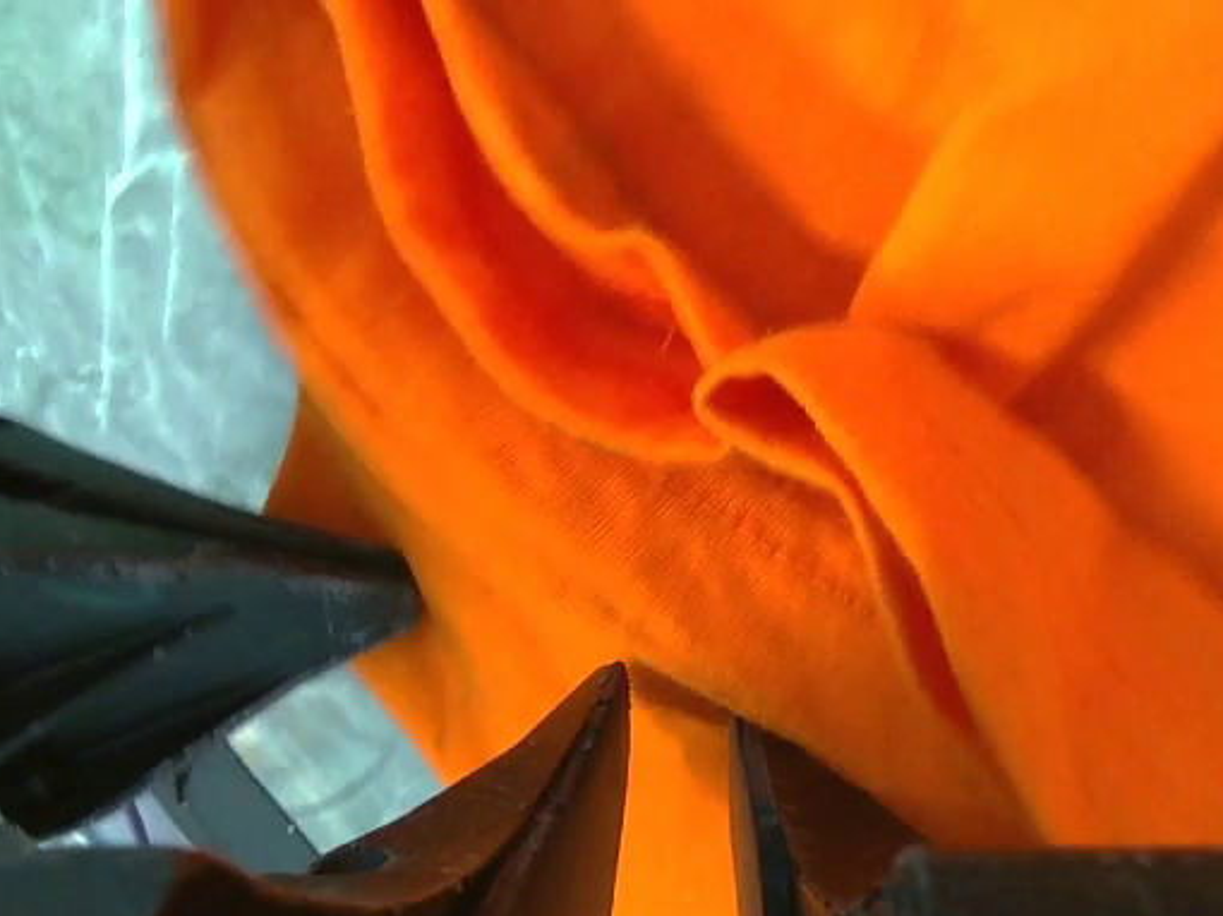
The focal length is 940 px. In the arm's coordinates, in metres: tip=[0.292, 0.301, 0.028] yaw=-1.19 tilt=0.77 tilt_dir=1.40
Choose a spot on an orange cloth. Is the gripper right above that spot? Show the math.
Orange cloth: at (948, 382)
Where the gripper would land: (676, 688)
Gap right in the picture ≈ 0.042 m
Gap up in the picture ≈ 0.060 m
Picture right, in the arm's axes = (cos(yaw), sin(yaw)) = (cos(-1.19), sin(-1.19)) = (0.372, -0.928)
Picture up, in the arm's axes = (-sin(yaw), cos(yaw)) = (0.928, 0.372)
Move = gap right × picture right + gap up × picture up = 0.042 × (0.372, -0.928) + 0.060 × (0.928, 0.372) = (0.071, -0.017) m
New position = tip + move = (0.292, 0.301) + (0.071, -0.017) = (0.363, 0.284) m
Distance to move = √(0.071² + (-0.017)²) = 0.073 m
Lined up (within 0.02 m)? 0.073 ≥ 0.02, so no
